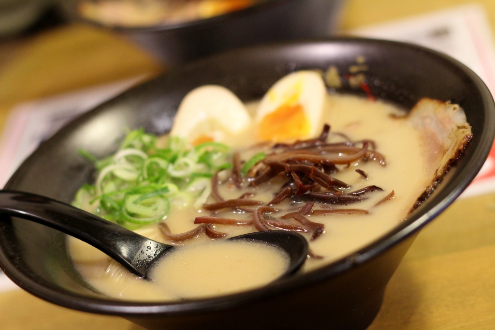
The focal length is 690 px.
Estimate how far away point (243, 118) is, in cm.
37.0
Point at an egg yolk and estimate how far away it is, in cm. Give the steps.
Pixel: (284, 124)
Endpoints: (258, 131), (307, 118)
Apparent size = √((307 - 258)² + (131 - 118)²) = 51 px
Physical size ≈ 2.6 cm
Depth = focal length × physical size / apparent size = 690 × 2.6 / 51 = 35.2 cm
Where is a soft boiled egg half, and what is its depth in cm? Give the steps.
Pixel: (211, 115)
Endpoints: (174, 120), (246, 111)
Apparent size = √((246 - 174)² + (120 - 111)²) = 73 px
Physical size ≈ 3.9 cm
Depth = focal length × physical size / apparent size = 690 × 3.9 / 73 = 36.9 cm
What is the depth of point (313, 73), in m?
0.36
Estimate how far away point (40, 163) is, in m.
0.33
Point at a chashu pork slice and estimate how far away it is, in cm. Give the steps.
Pixel: (439, 138)
Endpoints: (416, 206), (441, 101)
Apparent size = √((441 - 416)² + (206 - 101)²) = 108 px
Physical size ≈ 4.5 cm
Depth = focal length × physical size / apparent size = 690 × 4.5 / 108 = 28.8 cm
